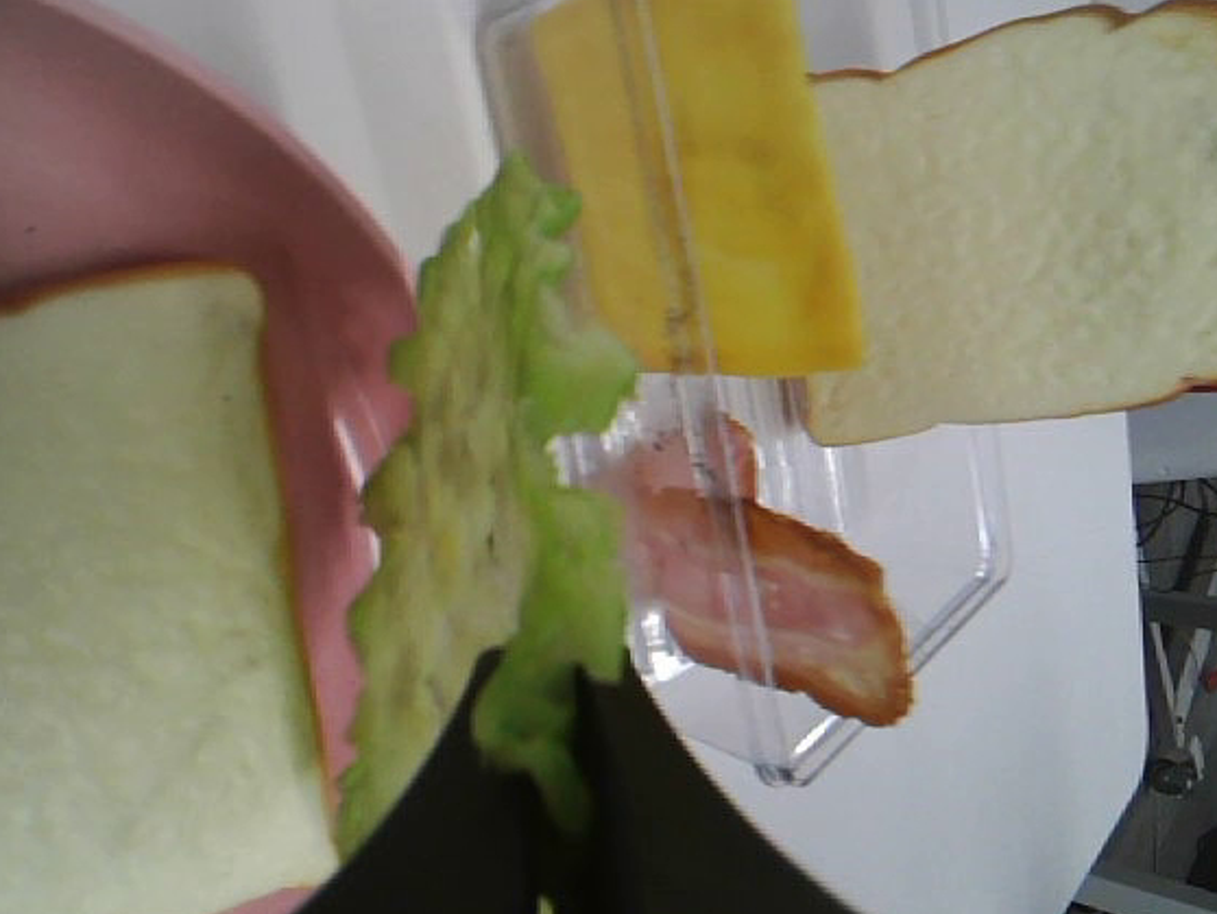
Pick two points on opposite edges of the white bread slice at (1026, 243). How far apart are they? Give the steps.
Physical size ≈ 10.1 cm
Endpoints: (1026, 22), (1026, 417)
Size in the image = 417 − 22 = 395 px
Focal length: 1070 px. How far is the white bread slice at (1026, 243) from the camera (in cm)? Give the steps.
Depth = focal length × physical size ÷ size in the image = 1070 × 10.1 ÷ 395 = 27.4 cm
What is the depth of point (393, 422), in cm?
19.6
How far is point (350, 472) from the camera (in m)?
0.192
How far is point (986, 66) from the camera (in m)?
0.273
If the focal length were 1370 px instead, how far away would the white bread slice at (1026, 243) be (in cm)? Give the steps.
Depth = focal length × physical size ÷ size in the image = 1370 × 10.1 ÷ 395 = 35.0 cm
